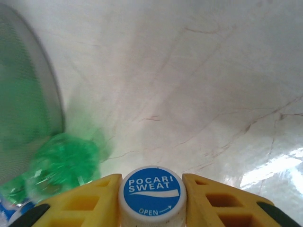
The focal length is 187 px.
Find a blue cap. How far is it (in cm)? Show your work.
Pixel: (151, 190)
Edge pixels: (118, 196), (186, 196)
Size in pixels = 186 − 118 = 68 px
Actual size ≈ 2.7 cm
Distance from the camera = focal length × actual size ÷ size in pixels = 187 × 2.7 ÷ 68 = 7.4 cm
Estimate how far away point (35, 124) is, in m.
0.192
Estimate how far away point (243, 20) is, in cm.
9.1
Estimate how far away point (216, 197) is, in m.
0.070
